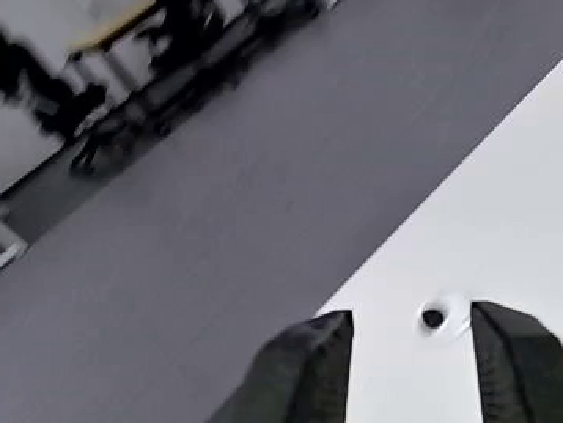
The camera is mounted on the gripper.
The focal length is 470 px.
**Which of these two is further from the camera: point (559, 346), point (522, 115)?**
Point (522, 115)

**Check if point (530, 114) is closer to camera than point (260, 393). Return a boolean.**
False

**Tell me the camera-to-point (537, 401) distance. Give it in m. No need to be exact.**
0.05 meters

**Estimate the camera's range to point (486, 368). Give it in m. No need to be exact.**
0.08 meters

